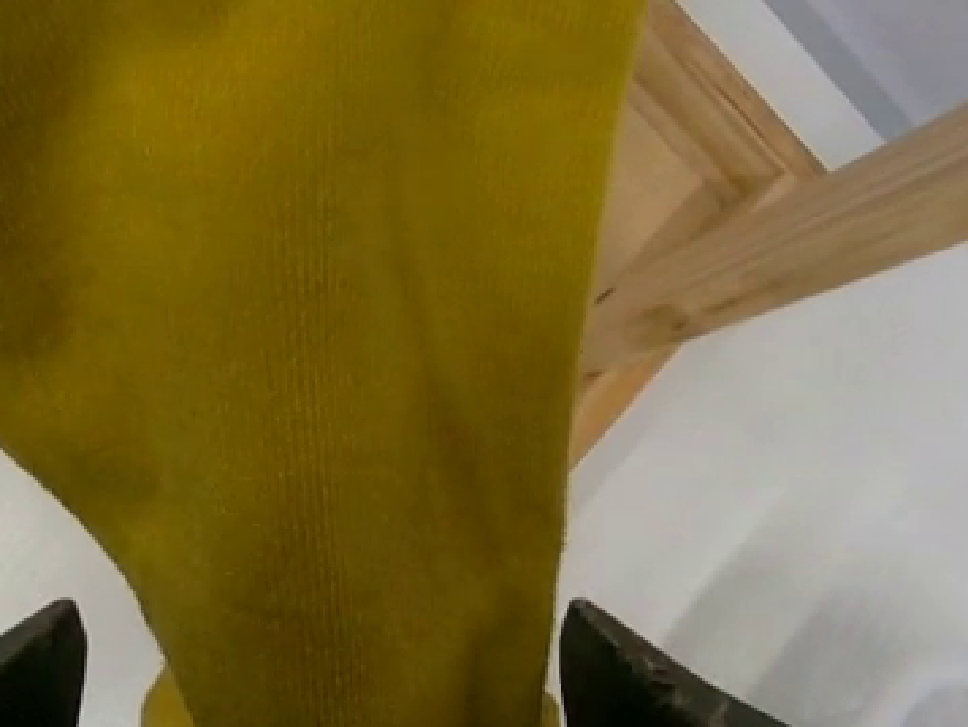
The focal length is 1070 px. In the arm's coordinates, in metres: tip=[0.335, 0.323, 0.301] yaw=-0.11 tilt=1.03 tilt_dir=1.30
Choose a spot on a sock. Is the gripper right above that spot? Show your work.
Sock: pixel (305, 424)
Where the gripper would land: (143, 620)
Error right in the picture ~ -0.016 m, ignoring height (the point only appears right of the landing spot because of the viewpoint)
Error up in the picture ~ 0.017 m
Picture right, in the arm's axes = (cos(yaw), sin(yaw)) = (cos(-0.11), sin(-0.11)) = (0.994, -0.110)
Picture up, in the arm's axes = (-sin(yaw), cos(yaw)) = (0.110, 0.994)
Move = error right * picture right + error up * picture up = -0.016 * (0.994, -0.110) + 0.017 * (0.110, 0.994) = (-0.014, 0.019) m
Goal = tip + move = (0.335, 0.323) + (-0.014, 0.019) = (0.321, 0.342) m
Distance to move = sqrt((-0.014)**2 + 0.019**2) = 0.024 m
Lined up (within 0.02 m)? 0.024 >= 0.02, so no
